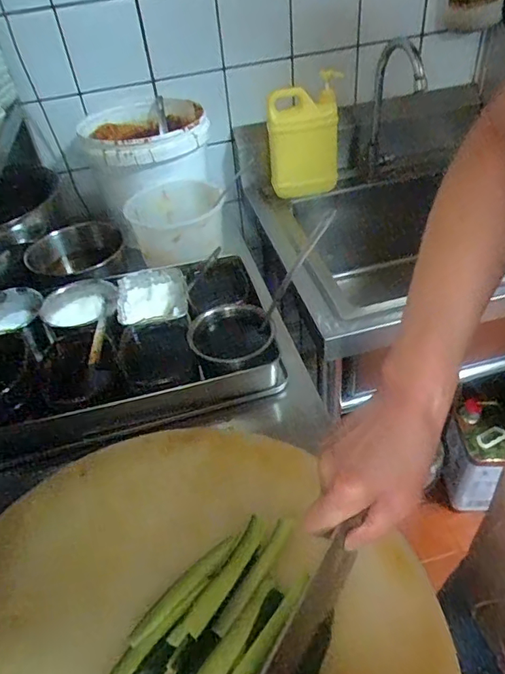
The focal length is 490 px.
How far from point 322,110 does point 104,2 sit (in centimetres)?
49.6

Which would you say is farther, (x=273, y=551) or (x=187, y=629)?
(x=273, y=551)

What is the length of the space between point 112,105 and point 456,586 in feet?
3.581

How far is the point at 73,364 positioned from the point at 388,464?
1.564 ft

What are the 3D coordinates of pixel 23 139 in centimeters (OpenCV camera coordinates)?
(-48.1, -41.5, 102.1)

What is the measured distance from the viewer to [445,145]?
1.154 meters

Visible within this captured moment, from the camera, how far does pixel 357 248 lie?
121.8 cm

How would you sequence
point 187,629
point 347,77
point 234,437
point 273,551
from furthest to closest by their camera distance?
point 347,77 → point 234,437 → point 273,551 → point 187,629

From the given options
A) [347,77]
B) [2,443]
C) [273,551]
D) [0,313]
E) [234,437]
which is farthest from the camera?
[347,77]

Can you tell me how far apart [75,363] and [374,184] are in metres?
0.805

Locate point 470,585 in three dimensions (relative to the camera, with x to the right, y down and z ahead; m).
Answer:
(0.273, 0.310, 0.608)

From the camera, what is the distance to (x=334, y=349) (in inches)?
29.96

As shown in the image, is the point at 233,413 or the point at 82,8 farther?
the point at 82,8

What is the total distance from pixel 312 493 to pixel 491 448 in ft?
2.809

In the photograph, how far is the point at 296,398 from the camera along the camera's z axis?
90.4 cm

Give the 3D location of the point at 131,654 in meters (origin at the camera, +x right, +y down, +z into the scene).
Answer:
(-0.097, 0.254, 0.390)

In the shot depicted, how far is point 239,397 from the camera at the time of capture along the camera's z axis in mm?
666

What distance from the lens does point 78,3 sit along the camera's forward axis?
1.007 metres

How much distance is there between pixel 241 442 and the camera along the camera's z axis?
531mm

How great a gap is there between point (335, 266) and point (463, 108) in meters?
0.465

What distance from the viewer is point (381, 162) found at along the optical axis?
1.134 m

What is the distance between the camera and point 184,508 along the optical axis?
0.491 m

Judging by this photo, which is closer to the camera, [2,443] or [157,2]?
[2,443]
